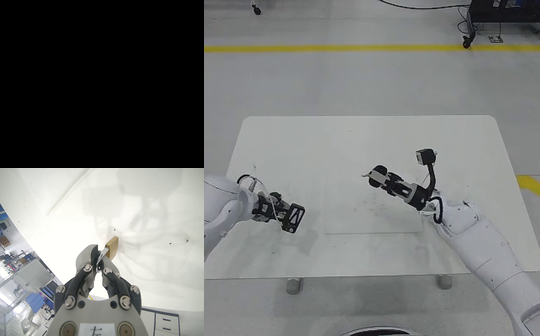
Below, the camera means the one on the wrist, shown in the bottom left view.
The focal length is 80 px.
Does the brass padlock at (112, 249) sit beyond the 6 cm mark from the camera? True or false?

true

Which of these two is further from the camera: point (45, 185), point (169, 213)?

point (45, 185)

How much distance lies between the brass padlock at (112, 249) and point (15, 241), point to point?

440.9 cm

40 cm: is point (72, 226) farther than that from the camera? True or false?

false

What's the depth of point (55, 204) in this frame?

16.1 cm

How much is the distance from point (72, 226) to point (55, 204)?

5.8 cm

